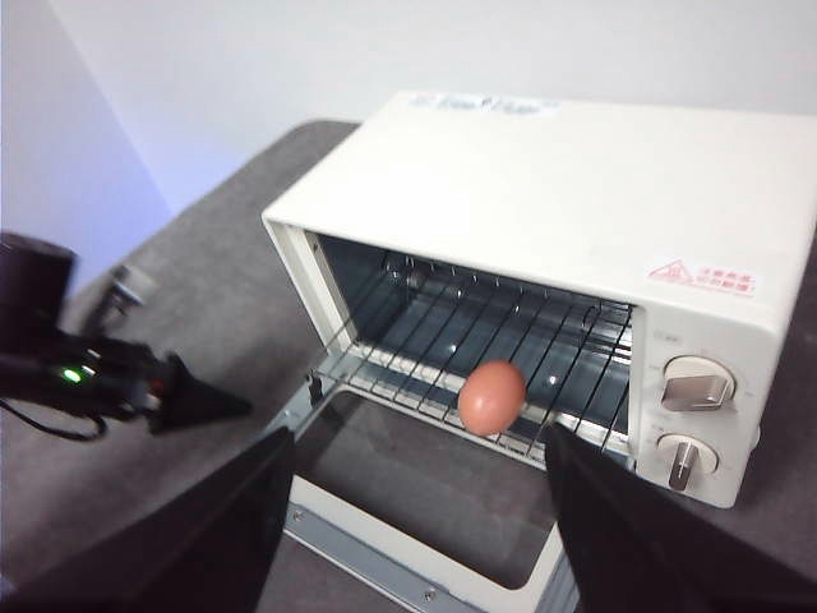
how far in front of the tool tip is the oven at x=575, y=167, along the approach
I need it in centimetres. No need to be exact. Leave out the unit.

31

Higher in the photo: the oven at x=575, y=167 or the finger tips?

the oven at x=575, y=167

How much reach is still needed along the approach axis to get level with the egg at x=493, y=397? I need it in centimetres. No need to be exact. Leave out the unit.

26

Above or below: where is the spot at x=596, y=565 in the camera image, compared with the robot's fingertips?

below

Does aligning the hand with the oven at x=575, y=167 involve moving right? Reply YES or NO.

YES

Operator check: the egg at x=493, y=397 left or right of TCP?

right

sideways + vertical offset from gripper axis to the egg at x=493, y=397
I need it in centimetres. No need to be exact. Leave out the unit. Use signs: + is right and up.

(5, -14)

